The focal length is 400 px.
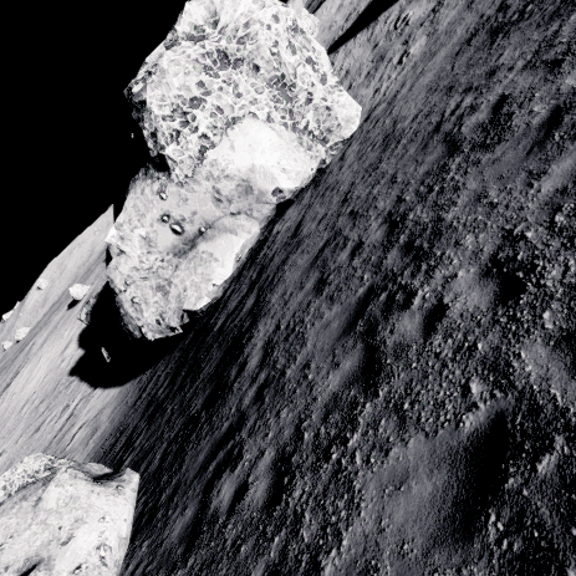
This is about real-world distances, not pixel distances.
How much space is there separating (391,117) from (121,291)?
12879 mm

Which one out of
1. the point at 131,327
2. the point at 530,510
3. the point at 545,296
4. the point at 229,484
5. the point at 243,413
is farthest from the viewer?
the point at 131,327

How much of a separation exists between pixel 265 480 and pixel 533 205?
5500 mm

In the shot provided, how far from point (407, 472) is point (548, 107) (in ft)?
21.8

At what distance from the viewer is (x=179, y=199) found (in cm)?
1561

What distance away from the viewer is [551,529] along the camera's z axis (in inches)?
106

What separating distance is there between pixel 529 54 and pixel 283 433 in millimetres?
9661

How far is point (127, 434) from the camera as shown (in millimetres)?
15810

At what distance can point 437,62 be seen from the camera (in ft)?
48.1

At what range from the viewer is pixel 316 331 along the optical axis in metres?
8.06

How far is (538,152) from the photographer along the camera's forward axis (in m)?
6.37

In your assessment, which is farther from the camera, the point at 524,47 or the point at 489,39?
the point at 489,39

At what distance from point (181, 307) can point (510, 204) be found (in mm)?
12896

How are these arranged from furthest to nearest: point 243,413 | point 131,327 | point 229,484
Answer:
point 131,327 → point 243,413 → point 229,484

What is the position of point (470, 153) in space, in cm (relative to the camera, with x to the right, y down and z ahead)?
(362, -261, 817)

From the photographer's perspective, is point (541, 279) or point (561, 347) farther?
point (541, 279)

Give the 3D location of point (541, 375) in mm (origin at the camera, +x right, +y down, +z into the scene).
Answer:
(2388, 830, 3648)

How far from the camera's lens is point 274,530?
16.1ft

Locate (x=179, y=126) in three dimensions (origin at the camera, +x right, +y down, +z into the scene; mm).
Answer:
(-3763, -5535, 14629)

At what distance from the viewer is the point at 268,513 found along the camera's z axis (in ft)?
17.3

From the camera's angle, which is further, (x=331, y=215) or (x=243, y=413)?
(x=331, y=215)

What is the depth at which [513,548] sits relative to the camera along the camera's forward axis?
278cm

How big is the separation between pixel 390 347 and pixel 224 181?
11003 mm
